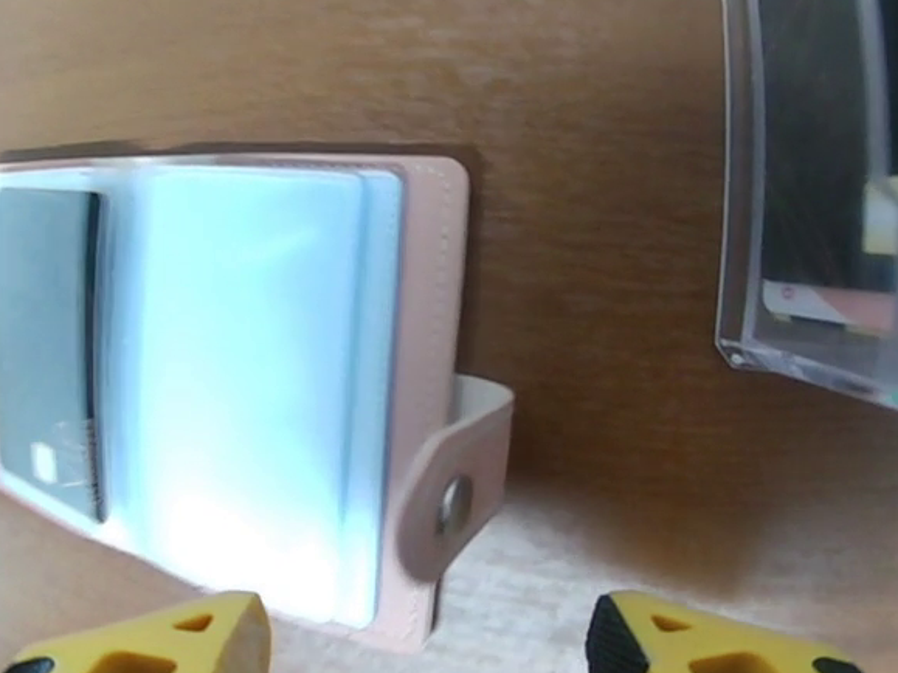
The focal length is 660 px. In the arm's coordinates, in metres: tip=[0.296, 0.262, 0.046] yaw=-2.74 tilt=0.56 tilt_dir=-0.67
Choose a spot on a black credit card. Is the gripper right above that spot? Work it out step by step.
Black credit card: at (44, 275)
Going straight down, the gripper lands at: (516, 524)
Gap right in the image ~ -0.117 m
Gap up in the image ~ 0.051 m
Image right, in the arm's axes = (cos(yaw), sin(yaw)) = (cos(-2.74), sin(-2.74)) = (-0.920, -0.391)
Image up, in the arm's axes = (-sin(yaw), cos(yaw)) = (0.391, -0.920)
Move = gap right * image right + gap up * image up = -0.117 * (-0.920, -0.391) + 0.051 * (0.391, -0.920) = (0.128, -0.001) m
New position = tip + move = (0.296, 0.262) + (0.128, -0.001) = (0.424, 0.261) m
Length of the move = sqrt(0.128**2 + (-0.001)**2) = 0.128 m
Lined up (within 0.02 m)? 0.128 >= 0.02, so no
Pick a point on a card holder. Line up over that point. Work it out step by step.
Card holder: at (383, 219)
Going straight down, the gripper lands at: (516, 524)
Gap right in the image ~ -0.023 m
Gap up in the image ~ 0.060 m
Image right, in the arm's axes = (cos(yaw), sin(yaw)) = (cos(-2.74), sin(-2.74)) = (-0.920, -0.391)
Image up, in the arm's axes = (-sin(yaw), cos(yaw)) = (0.391, -0.920)
Move = gap right * image right + gap up * image up = -0.023 * (-0.920, -0.391) + 0.060 * (0.391, -0.920) = (0.045, -0.046) m
New position = tip + move = (0.296, 0.262) + (0.045, -0.046) = (0.341, 0.216) m
Length of the move = sqrt(0.045**2 + (-0.046)**2) = 0.064 m
Already lined up (within 0.02 m)? 0.064 >= 0.02, so no
